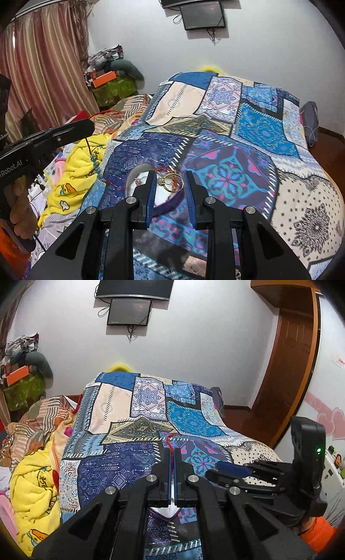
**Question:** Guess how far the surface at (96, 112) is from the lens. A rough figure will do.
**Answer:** Depth: 166 cm.

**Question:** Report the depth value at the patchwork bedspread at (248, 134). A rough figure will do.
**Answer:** 38 cm.

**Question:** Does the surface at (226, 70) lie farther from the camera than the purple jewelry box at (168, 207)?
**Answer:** Yes

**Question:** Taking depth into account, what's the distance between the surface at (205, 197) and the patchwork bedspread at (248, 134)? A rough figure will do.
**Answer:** About 39 cm.

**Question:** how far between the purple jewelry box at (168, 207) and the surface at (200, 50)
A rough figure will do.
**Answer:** About 139 cm.

